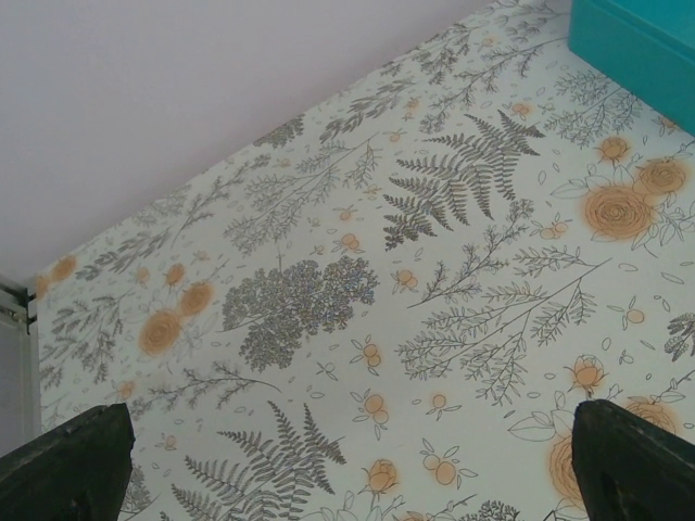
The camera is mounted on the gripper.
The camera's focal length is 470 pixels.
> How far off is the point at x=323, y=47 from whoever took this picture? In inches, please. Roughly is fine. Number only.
18
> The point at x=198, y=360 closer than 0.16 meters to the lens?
No.
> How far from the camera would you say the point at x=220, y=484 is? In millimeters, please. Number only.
315
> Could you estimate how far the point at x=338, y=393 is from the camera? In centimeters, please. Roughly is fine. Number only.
32
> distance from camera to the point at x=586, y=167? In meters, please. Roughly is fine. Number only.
0.35
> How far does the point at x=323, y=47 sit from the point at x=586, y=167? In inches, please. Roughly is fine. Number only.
10
